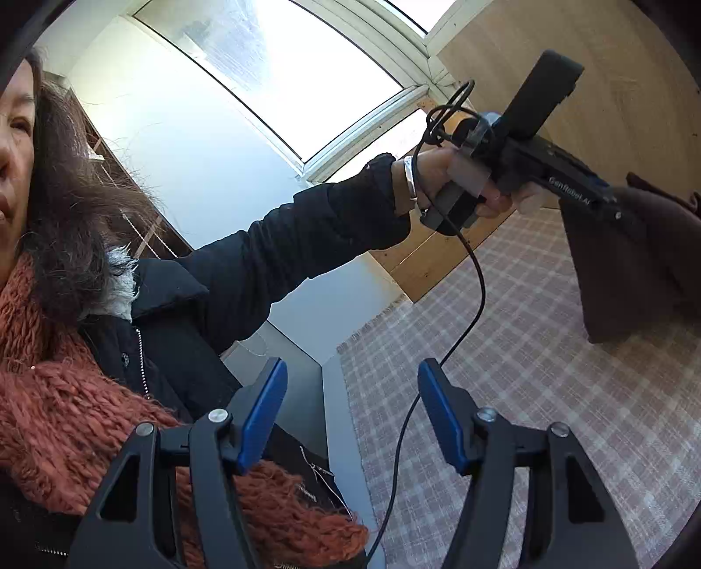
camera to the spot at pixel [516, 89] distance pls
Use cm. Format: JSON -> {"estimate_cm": 35.6}
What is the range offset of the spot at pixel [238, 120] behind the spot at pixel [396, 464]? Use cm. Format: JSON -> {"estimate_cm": 51.9}
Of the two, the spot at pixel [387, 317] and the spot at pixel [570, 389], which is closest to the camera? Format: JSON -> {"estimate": "spot at pixel [570, 389]"}
